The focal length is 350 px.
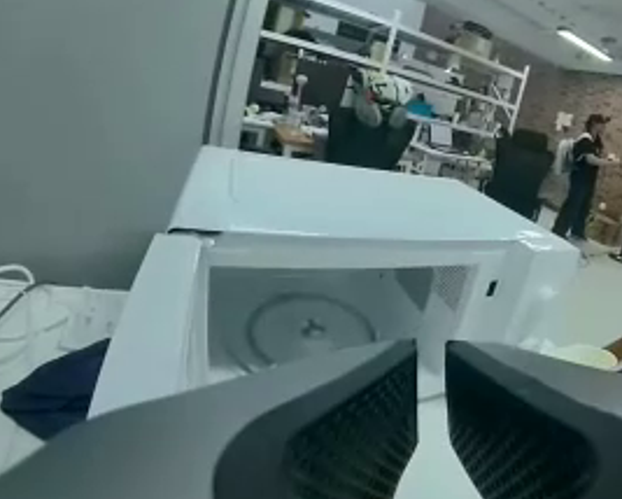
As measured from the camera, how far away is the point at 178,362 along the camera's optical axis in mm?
173

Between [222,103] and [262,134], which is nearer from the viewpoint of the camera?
[222,103]

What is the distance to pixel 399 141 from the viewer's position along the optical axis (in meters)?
1.901

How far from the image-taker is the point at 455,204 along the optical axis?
46.5cm

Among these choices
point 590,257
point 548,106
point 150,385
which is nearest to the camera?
point 150,385

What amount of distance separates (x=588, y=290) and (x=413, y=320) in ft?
9.801

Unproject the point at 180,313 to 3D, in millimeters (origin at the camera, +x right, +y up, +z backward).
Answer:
(-70, -35, -202)

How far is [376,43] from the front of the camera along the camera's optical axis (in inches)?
119.45

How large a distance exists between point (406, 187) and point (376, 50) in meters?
3.172

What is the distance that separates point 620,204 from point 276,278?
16.988 ft

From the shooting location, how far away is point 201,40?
1.741ft

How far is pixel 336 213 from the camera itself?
1.176 ft

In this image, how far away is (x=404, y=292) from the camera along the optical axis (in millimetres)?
549

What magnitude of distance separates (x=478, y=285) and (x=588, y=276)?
10.997 feet

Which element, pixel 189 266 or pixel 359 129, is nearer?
pixel 189 266

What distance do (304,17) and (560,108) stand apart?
4183 mm

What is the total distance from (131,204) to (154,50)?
25.5 centimetres

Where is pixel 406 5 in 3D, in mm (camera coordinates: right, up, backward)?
(1123, 3345, -3994)

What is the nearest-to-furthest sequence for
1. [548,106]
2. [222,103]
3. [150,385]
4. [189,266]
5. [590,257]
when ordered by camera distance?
[150,385]
[189,266]
[222,103]
[590,257]
[548,106]

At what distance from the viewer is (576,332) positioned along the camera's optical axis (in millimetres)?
1993

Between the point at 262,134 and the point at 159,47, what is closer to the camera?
the point at 159,47

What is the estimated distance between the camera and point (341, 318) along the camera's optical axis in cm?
55.2

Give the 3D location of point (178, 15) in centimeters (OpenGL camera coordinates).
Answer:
(-23.5, 34.7, -49.8)
